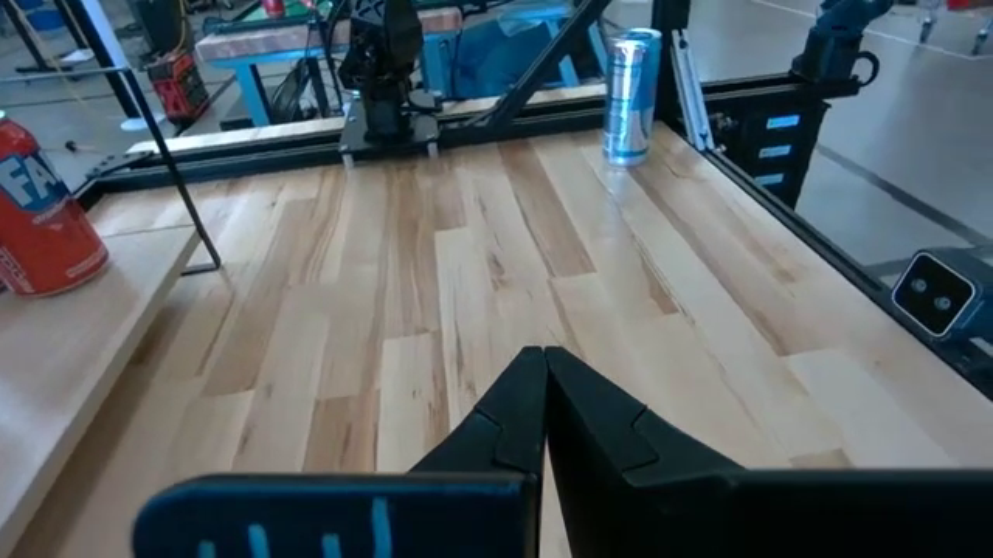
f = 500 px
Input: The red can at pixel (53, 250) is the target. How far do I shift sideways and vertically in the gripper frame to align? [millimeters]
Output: 333 mm to the left; 44 mm down.
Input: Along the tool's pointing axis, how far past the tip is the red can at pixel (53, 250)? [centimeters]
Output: Approximately 24.8 cm.
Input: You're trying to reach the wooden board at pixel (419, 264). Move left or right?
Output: Left.
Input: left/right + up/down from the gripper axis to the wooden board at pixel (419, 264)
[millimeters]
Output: 83 mm to the left; 82 mm down.
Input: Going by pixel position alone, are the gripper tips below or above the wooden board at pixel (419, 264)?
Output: Below.
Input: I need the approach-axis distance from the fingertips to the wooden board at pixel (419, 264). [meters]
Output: Approximately 0.334 m.
